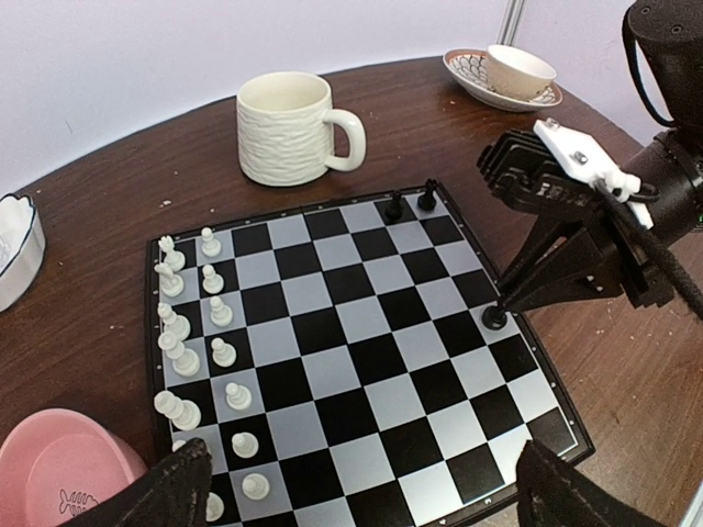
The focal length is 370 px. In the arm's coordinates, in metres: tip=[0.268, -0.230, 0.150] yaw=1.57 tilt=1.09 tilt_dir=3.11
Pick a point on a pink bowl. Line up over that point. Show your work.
Pink bowl: pixel (62, 463)
Going straight down, the gripper lands at: (348, 493)
Error right in the image ≈ -0.201 m
Error up in the image ≈ -0.015 m, ignoring height (the point only appears above the landing spot because of the viewpoint)
Image right, in the arm's axes = (cos(yaw), sin(yaw)) = (cos(1.57), sin(1.57)) = (0.001, 1.000)
Image up, in the arm's axes = (-sin(yaw), cos(yaw)) = (-1.000, 0.001)
Move = error right × image right + error up × image up = -0.201 × (0.001, 1.000) + (-0.015) × (-1.000, 0.001) = (0.015, -0.201) m
New position = tip + move = (0.268, -0.230) + (0.015, -0.201) = (0.283, -0.431) m
Distance to move = √(0.015² + (-0.201)²) = 0.202 m
Lined up before the move (within 0.02 m)? 0.202 ≥ 0.02, so no
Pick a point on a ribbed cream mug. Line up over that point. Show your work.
Ribbed cream mug: pixel (287, 115)
Going straight down, the gripper lands at: (348, 493)
Error right in the image ≈ -0.065 m
Error up in the image ≈ 0.270 m
Image right, in the arm's axes = (cos(yaw), sin(yaw)) = (cos(1.57), sin(1.57)) = (0.001, 1.000)
Image up, in the arm's axes = (-sin(yaw), cos(yaw)) = (-1.000, 0.001)
Move = error right × image right + error up × image up = -0.065 × (0.001, 1.000) + 0.270 × (-1.000, 0.001) = (-0.270, -0.065) m
New position = tip + move = (0.268, -0.230) + (-0.270, -0.065) = (-0.002, -0.295) m
Distance to move = √((-0.270)² + (-0.065)²) = 0.278 m
Lined up before the move (within 0.02 m)? 0.278 ≥ 0.02, so no
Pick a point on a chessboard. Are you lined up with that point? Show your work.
Chessboard: pixel (393, 411)
Going straight down, the gripper lands at: (348, 493)
Error right in the image ≈ 0.027 m
Error up in the image ≈ 0.053 m
Image right, in the arm's axes = (cos(yaw), sin(yaw)) = (cos(1.57), sin(1.57)) = (0.001, 1.000)
Image up, in the arm's axes = (-sin(yaw), cos(yaw)) = (-1.000, 0.001)
Move = error right × image right + error up × image up = 0.027 × (0.001, 1.000) + 0.053 × (-1.000, 0.001) = (-0.053, 0.027) m
New position = tip + move = (0.268, -0.230) + (-0.053, 0.027) = (0.215, -0.203) m
Distance to move = √((-0.053)² + 0.027²) = 0.059 m
Lined up (within 0.02 m)? 0.059 ≥ 0.02, so no
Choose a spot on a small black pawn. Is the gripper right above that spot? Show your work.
Small black pawn: pixel (393, 211)
Going straight down, the gripper lands at: (348, 493)
Error right in the image ≈ 0.032 m
Error up in the image ≈ 0.224 m
Image right, in the arm's axes = (cos(yaw), sin(yaw)) = (cos(1.57), sin(1.57)) = (0.001, 1.000)
Image up, in the arm's axes = (-sin(yaw), cos(yaw)) = (-1.000, 0.001)
Move = error right × image right + error up × image up = 0.032 × (0.001, 1.000) + 0.224 × (-1.000, 0.001) = (-0.224, 0.032) m
New position = tip + move = (0.268, -0.230) + (-0.224, 0.032) = (0.044, -0.198) m
Distance to move = √((-0.224)² + 0.032²) = 0.226 m
Lined up (within 0.02 m)? 0.226 ≥ 0.02, so no
